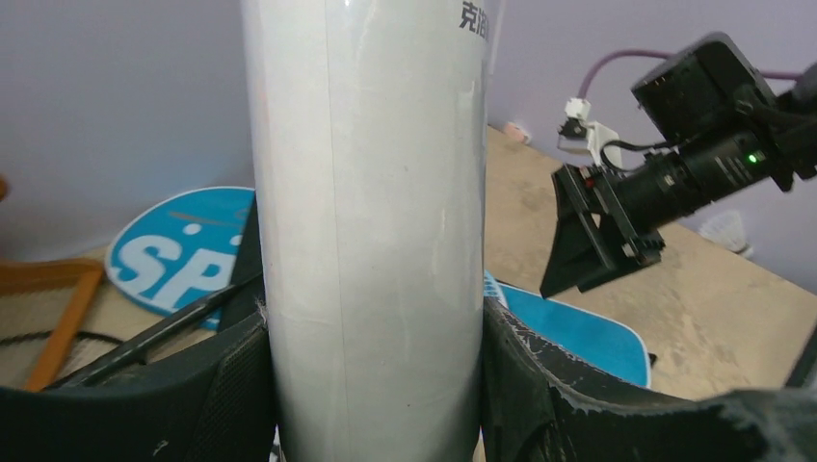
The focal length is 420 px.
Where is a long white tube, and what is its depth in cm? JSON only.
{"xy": [367, 66], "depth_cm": 7.8}
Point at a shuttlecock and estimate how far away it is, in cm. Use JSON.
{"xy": [722, 230], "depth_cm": 67.0}
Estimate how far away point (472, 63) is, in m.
0.089
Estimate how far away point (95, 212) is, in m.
0.557
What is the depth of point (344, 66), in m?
0.078
